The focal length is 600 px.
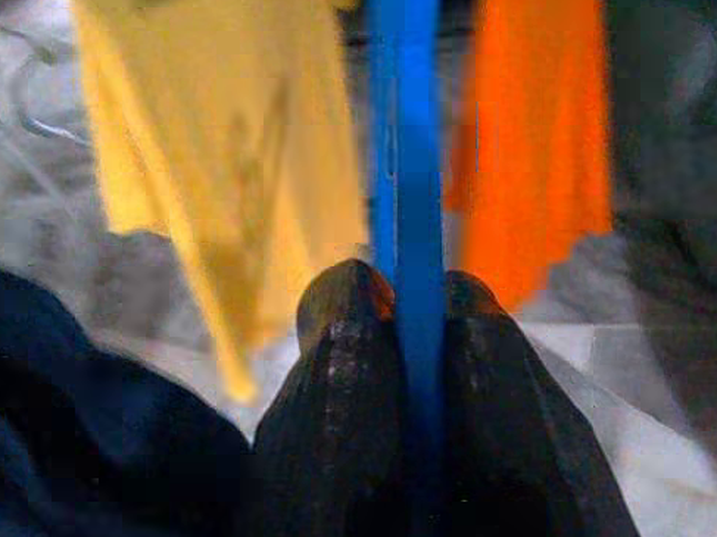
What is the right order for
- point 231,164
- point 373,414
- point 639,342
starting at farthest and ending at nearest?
point 639,342, point 231,164, point 373,414

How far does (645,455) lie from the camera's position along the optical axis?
32.20 inches

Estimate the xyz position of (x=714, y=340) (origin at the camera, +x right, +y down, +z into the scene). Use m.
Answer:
(0.550, 0.112, 0.914)

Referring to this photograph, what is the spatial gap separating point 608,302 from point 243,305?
0.60 meters

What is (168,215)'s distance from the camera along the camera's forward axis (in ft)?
2.09

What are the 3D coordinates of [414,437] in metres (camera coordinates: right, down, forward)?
(0.006, 0.019, 0.067)

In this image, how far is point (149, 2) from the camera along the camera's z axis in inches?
21.29

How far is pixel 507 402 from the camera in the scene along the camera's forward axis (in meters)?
0.06

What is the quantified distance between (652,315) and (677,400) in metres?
0.15

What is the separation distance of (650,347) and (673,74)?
410 mm

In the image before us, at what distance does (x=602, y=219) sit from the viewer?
2.625 ft

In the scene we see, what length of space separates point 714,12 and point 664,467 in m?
0.63

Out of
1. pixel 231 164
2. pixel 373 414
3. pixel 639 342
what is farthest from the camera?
pixel 639 342

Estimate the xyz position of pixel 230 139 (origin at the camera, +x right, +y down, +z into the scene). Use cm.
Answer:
(-14.1, -14.2, 66.0)

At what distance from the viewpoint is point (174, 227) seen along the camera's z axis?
0.65 metres

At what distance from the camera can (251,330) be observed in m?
0.81

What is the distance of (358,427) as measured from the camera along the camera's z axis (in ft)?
0.20

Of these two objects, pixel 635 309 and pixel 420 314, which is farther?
pixel 635 309

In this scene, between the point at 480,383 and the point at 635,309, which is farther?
the point at 635,309

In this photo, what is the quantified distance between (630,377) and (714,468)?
0.524 feet

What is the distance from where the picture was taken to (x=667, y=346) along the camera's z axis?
0.92 m

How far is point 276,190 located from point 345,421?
0.69 m

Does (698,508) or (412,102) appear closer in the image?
(412,102)
